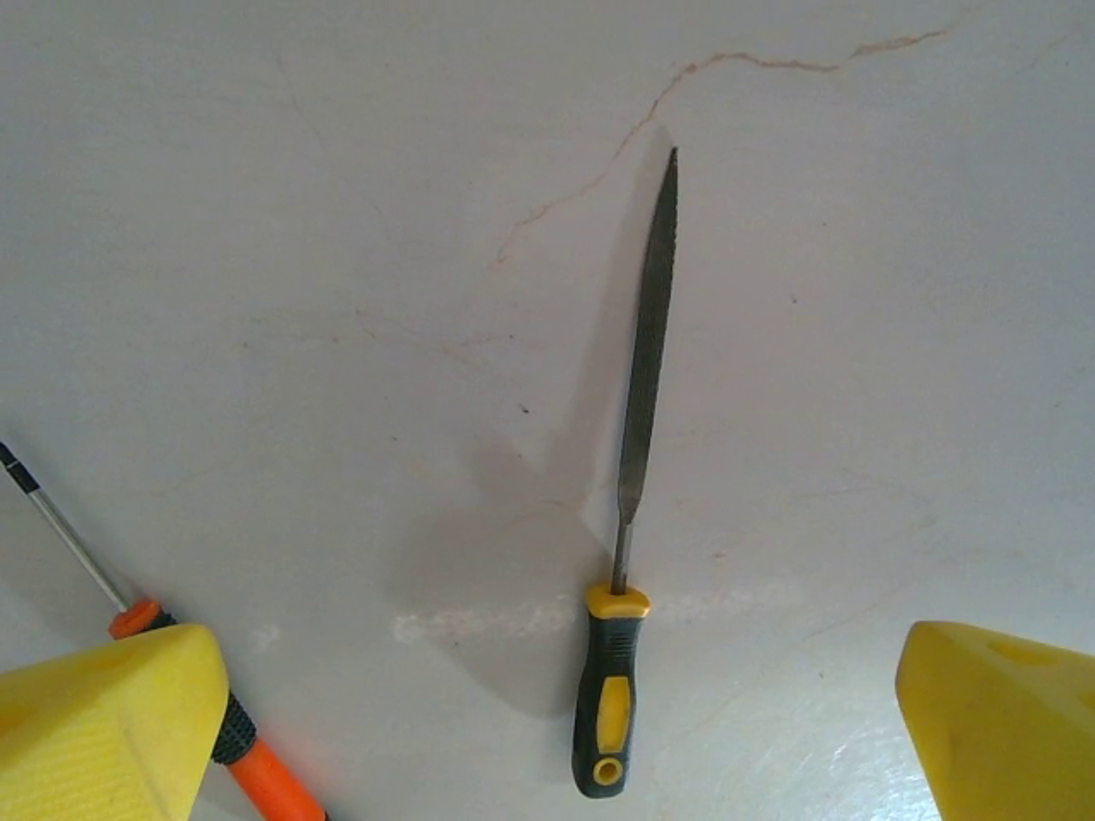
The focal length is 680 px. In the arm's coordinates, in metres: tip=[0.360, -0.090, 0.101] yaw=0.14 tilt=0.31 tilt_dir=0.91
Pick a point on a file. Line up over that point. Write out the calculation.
File: pixel (642, 430)
Going straight down, the gripper lands at: (484, 475)
Offset right in the picture ≈ 0.042 m
Offset up in the picture ≈ 0.009 m
Picture right, in the arm's axes = (cos(yaw), sin(yaw)) = (cos(0.14), sin(0.14)) = (0.990, 0.140)
Picture up, in the arm's axes = (-sin(yaw), cos(yaw)) = (-0.140, 0.990)
Move = offset right × picture right + offset up × picture up = 0.042 × (0.990, 0.140) + 0.009 × (-0.140, 0.990) = (0.040, 0.015) m
New position = tip + move = (0.360, -0.090) + (0.040, 0.015) = (0.400, -0.075) m
Length of the move = √(0.040² + 0.015²) = 0.043 m
Lined up before moving (within 0.02 m)? 0.043 ≥ 0.02, so no
